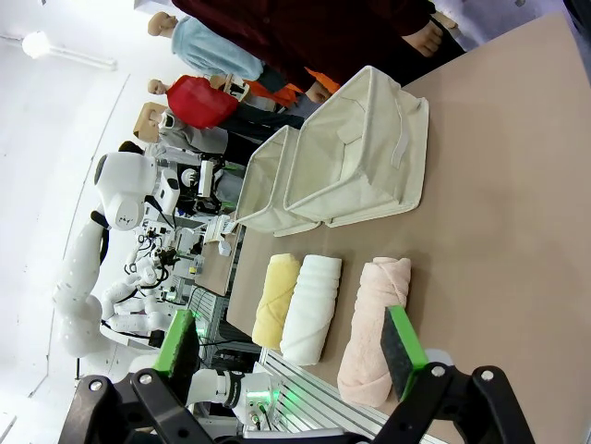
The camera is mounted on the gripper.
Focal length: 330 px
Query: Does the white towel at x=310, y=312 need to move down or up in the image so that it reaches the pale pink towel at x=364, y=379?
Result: down
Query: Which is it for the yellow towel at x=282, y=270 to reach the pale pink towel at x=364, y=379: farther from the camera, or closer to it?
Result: closer
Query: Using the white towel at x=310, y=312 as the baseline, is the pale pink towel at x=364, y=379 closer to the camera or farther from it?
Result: closer
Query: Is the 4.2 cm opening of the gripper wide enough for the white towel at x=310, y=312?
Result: no
